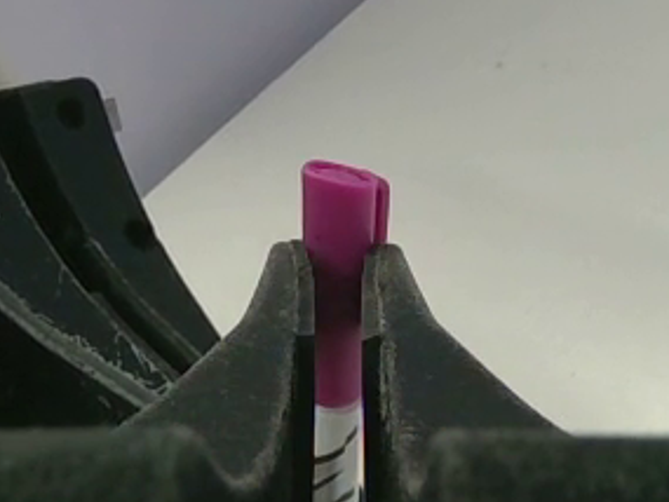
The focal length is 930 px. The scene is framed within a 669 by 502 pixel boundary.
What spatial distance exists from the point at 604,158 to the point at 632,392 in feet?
0.54

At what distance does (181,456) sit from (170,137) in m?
0.81

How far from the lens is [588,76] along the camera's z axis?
584 millimetres

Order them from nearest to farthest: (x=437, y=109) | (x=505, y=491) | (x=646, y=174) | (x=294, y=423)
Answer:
(x=505, y=491) < (x=294, y=423) < (x=646, y=174) < (x=437, y=109)

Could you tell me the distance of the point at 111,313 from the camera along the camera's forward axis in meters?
0.19

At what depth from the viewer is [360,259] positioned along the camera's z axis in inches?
5.58

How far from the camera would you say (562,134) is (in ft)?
1.83

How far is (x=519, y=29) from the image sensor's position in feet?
2.19

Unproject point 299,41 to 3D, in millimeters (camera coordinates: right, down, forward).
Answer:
(-34, -200, 866)

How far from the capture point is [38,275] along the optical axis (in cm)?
18.6

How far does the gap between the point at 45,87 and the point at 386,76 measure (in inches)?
21.09

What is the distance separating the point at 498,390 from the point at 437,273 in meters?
0.44

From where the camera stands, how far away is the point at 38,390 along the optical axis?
0.645ft

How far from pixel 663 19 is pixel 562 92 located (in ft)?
0.28

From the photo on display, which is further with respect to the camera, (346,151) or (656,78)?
(346,151)

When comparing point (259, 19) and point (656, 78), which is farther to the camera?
point (259, 19)

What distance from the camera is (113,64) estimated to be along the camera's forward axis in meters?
0.79

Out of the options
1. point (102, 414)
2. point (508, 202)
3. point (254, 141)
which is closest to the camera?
point (102, 414)

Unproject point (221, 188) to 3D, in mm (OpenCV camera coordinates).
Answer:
(-89, -50, 731)

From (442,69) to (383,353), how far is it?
1.999 feet

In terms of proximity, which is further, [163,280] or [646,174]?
[646,174]

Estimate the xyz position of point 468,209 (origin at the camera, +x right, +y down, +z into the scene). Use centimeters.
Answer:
(8.0, -2.5, 55.3)

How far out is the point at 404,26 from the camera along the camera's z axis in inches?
30.09
